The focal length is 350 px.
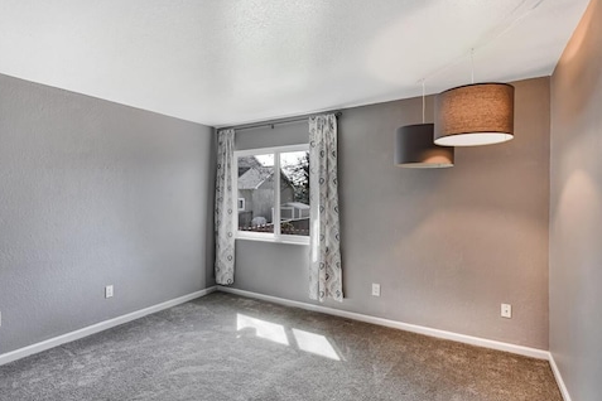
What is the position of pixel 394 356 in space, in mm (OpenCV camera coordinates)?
(812, 1372, 3123)

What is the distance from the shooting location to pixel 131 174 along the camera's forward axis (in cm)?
384

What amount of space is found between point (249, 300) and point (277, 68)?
120 inches

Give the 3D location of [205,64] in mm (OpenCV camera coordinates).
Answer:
(-760, -1066, 2667)

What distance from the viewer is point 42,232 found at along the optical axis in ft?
10.0

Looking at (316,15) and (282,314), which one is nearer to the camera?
(316,15)

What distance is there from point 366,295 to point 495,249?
1.40 m

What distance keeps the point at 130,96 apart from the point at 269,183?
6.66 feet

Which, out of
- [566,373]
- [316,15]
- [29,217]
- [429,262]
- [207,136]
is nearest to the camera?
[316,15]

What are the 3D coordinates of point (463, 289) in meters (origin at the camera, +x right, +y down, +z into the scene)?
(1.56, 0.86, 3.45)

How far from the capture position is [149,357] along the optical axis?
2.98 m

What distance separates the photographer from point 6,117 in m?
2.80

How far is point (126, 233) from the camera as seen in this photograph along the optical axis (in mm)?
3784

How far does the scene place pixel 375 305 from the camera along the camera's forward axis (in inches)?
154

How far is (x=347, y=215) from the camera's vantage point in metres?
4.06

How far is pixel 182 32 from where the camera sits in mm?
2146

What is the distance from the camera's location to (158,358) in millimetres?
2958

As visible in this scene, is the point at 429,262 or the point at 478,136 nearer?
the point at 478,136

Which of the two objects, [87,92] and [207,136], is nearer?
[87,92]

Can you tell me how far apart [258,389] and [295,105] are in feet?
9.22

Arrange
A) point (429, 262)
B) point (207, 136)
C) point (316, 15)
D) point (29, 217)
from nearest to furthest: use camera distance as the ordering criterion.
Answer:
point (316, 15), point (29, 217), point (429, 262), point (207, 136)

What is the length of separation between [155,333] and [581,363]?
3420 mm

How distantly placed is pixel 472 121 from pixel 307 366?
2237 millimetres
